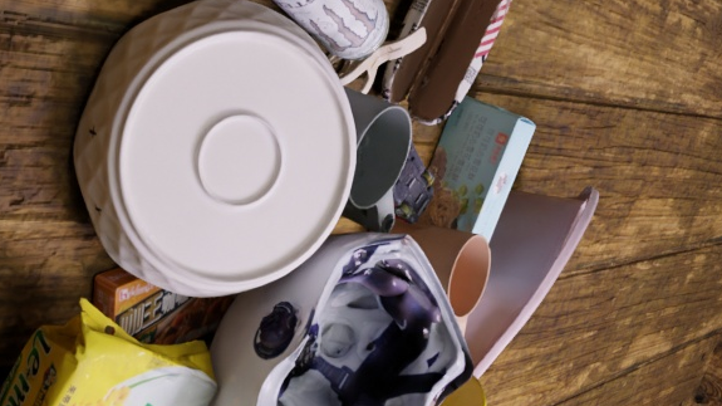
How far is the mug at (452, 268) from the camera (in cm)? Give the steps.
Edge pixels: (393, 228), (465, 330)
Physical span ≈ 12.4 cm
Span in the image = √((465 - 393)² + (330 - 228)²) = 125 px
Focal length ≈ 1150 px
Distance = focal length · physical span / span in the image = 1150 · 12.4 / 125 = 114.1 cm
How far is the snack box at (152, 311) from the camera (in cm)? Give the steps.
Edge pixels: (90, 295), (216, 327)
Physical span ≈ 10.2 cm
Span in the image = √((216 - 90)² + (327 - 295)²) = 130 px
Distance = focal length · physical span / span in the image = 1150 · 10.2 / 130 = 90.2 cm
